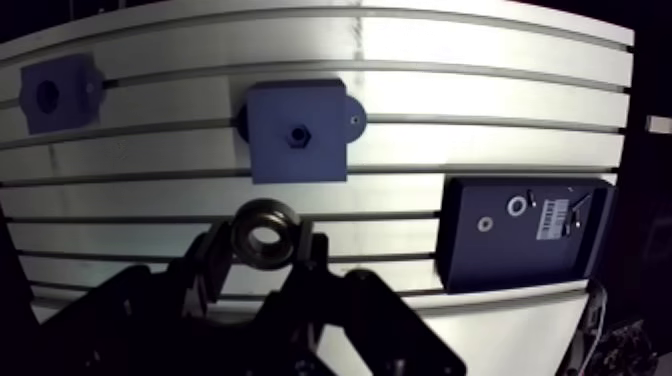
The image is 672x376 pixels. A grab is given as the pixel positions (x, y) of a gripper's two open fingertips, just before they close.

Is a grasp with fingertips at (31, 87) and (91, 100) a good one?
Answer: No

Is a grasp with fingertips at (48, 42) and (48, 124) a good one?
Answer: No

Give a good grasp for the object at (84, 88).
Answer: [[56, 52], [64, 134]]

